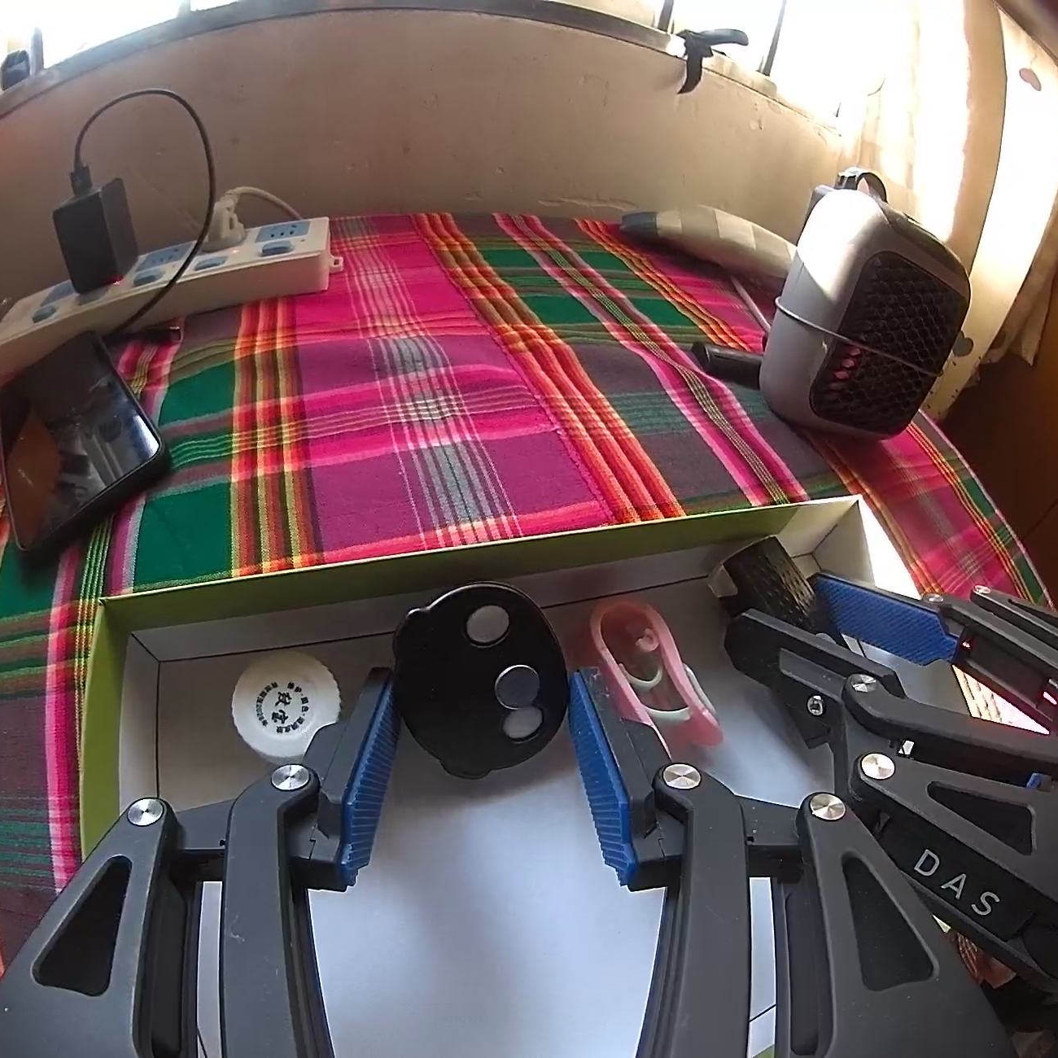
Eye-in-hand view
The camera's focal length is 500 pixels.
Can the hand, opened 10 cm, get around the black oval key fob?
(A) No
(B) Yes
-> B
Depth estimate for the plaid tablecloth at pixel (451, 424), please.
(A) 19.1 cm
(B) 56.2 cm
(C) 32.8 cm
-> A
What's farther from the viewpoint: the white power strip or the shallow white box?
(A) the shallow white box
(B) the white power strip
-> B
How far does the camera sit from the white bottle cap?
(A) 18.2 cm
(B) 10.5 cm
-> B
